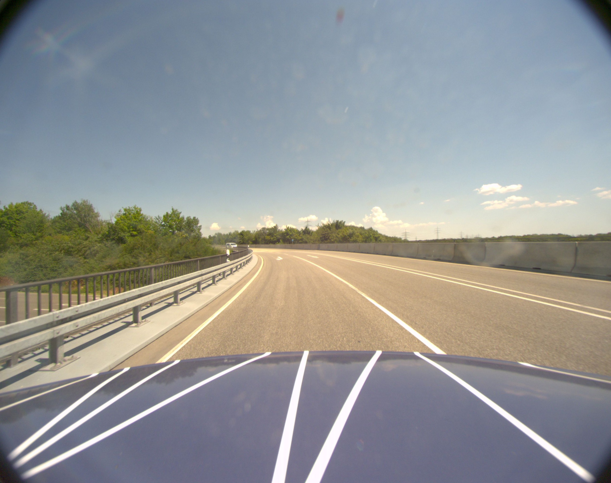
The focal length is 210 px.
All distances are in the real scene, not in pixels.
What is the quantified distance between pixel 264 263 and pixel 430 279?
12.9 meters

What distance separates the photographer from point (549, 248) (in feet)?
28.1

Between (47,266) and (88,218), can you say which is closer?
(47,266)

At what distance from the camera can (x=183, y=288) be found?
18.1 ft

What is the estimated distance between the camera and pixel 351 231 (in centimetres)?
4283

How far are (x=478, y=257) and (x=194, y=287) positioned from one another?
44.9 ft

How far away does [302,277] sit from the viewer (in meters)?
10.5

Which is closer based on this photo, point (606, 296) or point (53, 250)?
point (606, 296)

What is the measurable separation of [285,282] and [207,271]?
322 centimetres

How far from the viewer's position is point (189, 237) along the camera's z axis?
48.6 meters

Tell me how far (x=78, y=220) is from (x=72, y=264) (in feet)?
93.8

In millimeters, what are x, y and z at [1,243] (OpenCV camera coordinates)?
(-63541, -43, 44688)

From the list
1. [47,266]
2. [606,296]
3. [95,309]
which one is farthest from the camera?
[47,266]

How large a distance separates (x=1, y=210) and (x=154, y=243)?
43.5m

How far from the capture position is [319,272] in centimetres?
1197

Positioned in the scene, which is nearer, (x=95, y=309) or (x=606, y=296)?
(x=95, y=309)

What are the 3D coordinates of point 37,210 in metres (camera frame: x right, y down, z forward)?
(-70.18, -8.69, 56.02)

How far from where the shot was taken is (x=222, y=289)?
794 cm

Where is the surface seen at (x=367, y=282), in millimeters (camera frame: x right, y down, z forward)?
(2428, 1551, 8629)

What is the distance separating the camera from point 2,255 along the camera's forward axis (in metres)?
44.3

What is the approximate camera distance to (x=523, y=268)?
9.32 meters

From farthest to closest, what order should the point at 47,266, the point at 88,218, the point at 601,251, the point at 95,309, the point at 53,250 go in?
the point at 88,218 → the point at 53,250 → the point at 47,266 → the point at 601,251 → the point at 95,309

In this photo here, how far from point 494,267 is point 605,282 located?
12.3ft
